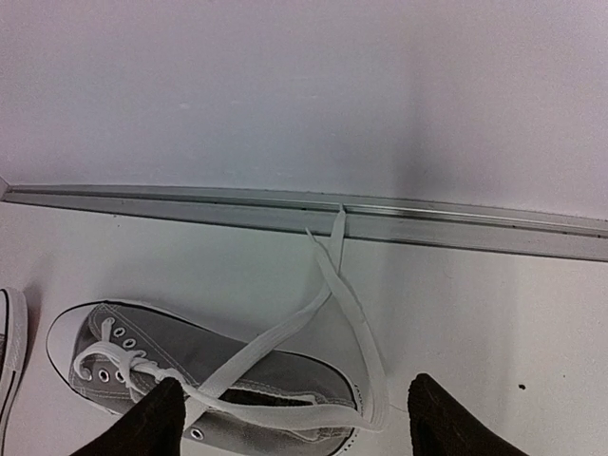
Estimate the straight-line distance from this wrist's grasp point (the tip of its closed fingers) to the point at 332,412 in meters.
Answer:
0.033

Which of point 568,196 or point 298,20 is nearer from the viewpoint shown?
point 298,20

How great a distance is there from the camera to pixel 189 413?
13.4 cm

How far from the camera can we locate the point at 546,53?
12.8cm

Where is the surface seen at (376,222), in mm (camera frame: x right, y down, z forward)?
(62, -5, 250)

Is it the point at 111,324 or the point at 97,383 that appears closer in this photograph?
the point at 97,383

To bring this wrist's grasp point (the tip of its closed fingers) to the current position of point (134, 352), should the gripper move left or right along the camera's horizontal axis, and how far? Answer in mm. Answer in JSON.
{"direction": "left", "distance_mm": 97}

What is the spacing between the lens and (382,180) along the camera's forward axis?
260 mm

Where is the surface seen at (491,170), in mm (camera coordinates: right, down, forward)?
(148, -44, 217)

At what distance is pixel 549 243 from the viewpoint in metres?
0.200

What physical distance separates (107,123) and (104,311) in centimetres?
18.9

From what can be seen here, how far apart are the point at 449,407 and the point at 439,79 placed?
176mm

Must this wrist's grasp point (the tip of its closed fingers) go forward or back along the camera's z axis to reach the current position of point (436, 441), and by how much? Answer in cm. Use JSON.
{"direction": "back", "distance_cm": 2.0}

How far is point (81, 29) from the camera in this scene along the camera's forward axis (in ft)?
0.605

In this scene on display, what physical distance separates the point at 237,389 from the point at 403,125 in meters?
0.191

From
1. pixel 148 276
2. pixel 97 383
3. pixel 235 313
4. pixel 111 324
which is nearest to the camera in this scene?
pixel 97 383

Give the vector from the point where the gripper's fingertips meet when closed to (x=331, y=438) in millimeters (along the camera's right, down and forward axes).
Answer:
(14, 47, 37)

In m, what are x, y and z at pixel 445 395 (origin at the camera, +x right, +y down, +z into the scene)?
(0.040, 0.046, 0.075)

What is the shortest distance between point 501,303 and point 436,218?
0.086m

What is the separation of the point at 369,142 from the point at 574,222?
0.628ft

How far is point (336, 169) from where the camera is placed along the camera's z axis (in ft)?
0.868

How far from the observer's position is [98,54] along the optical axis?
8.09 inches

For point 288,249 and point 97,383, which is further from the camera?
point 288,249

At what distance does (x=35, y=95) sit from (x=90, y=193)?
16.7 cm

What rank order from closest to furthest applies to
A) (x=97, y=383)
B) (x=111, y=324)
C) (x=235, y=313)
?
(x=97, y=383)
(x=111, y=324)
(x=235, y=313)

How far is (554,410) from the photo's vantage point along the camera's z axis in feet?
0.448

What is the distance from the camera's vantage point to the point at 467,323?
0.185 meters
